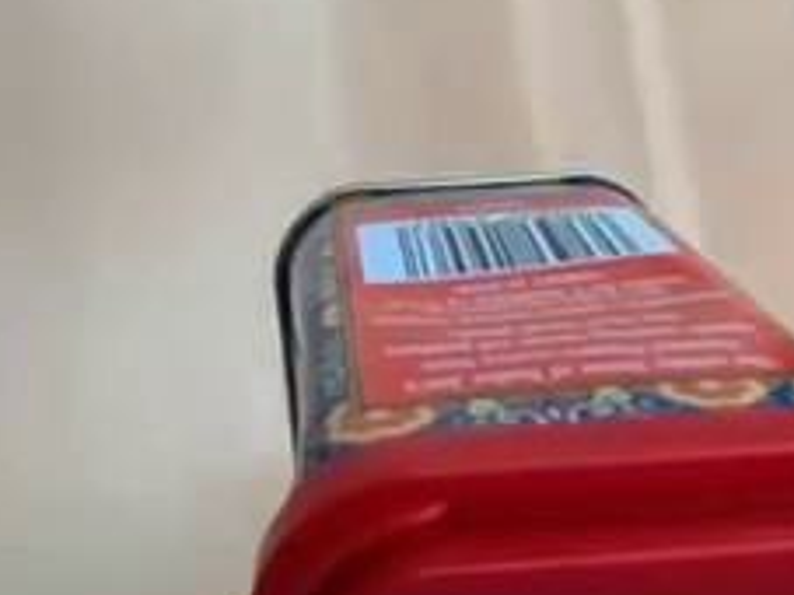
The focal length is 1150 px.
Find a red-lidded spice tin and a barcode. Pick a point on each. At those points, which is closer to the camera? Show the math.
Red-lidded spice tin: at (627, 572), depth ≈ 6.9 cm
Barcode: at (417, 250), depth ≈ 11.5 cm
Comparison: 6.9 < 11.5
Closer to the camera: red-lidded spice tin
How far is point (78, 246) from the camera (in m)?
0.261
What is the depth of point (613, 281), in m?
0.102
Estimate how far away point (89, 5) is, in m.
0.271
